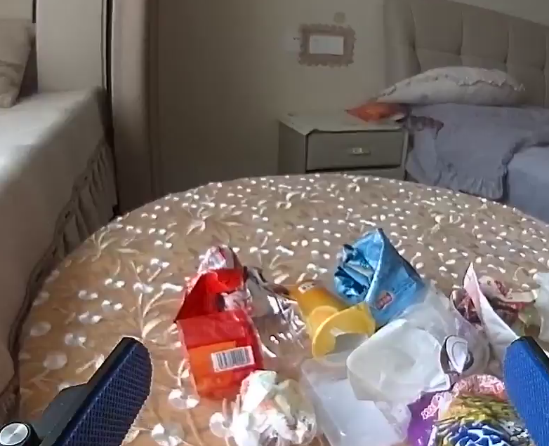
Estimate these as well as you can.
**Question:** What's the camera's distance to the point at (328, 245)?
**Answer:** Somewhere near 1.8 ft.

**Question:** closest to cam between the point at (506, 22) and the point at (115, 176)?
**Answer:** That's the point at (115, 176).

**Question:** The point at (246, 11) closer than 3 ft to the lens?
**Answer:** no

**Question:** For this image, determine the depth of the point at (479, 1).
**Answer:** Roughly 6.4 ft.

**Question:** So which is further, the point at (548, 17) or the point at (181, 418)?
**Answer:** It would be the point at (548, 17).

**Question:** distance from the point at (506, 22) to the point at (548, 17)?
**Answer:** roughly 1.5 ft

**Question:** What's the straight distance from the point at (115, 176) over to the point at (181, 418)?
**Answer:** 3.6 ft

